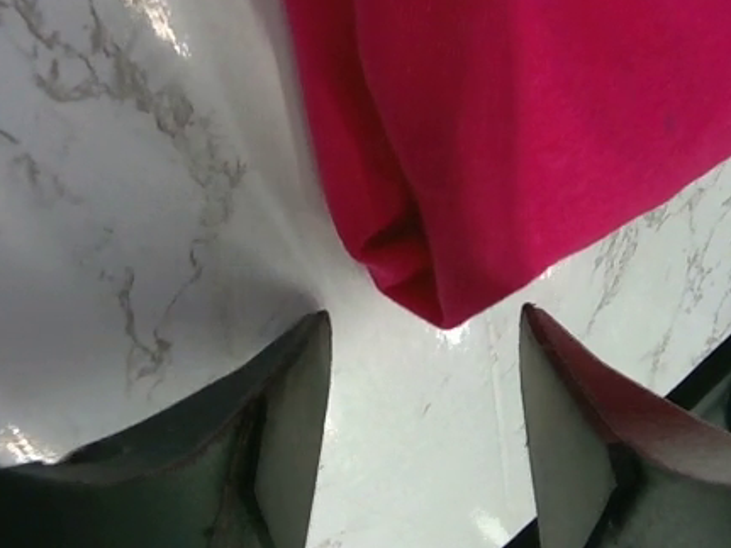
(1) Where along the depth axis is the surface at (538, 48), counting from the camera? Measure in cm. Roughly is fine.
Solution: ~10 cm
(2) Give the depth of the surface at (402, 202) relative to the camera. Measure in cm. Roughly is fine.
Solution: ~14 cm
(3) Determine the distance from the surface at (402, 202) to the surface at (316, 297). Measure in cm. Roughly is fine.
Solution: ~3 cm
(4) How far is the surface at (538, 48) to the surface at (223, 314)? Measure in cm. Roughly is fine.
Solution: ~8 cm
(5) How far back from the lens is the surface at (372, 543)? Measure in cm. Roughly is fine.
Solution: ~22 cm
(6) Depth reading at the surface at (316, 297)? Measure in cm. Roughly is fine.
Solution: ~15 cm
